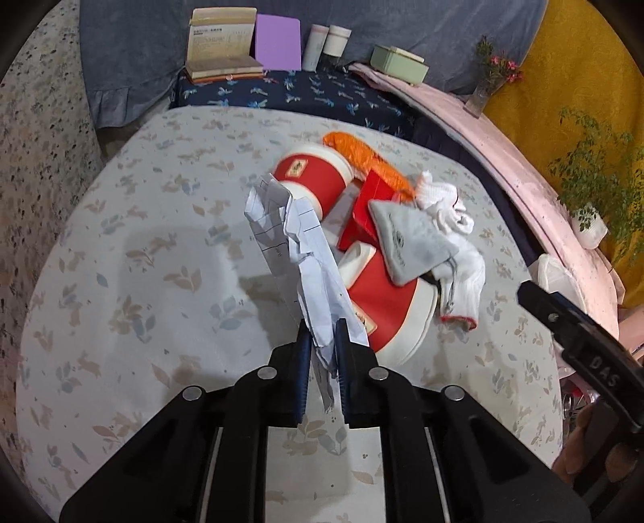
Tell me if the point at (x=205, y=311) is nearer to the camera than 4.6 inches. No.
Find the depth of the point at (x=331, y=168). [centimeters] 24.0 centimeters.
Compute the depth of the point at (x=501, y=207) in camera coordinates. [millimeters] 583 millimeters.
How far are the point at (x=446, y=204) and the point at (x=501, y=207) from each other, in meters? 0.475 meters.
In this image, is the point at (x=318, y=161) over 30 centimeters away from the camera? No.
